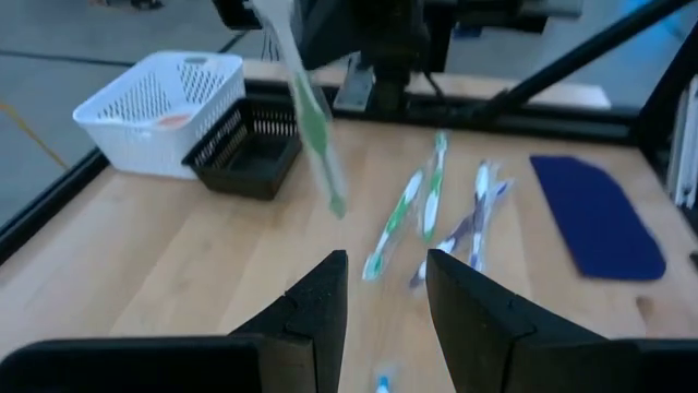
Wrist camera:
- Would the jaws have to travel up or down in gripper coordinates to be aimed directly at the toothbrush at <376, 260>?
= down
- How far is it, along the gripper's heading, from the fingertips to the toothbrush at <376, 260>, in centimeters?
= 22.1
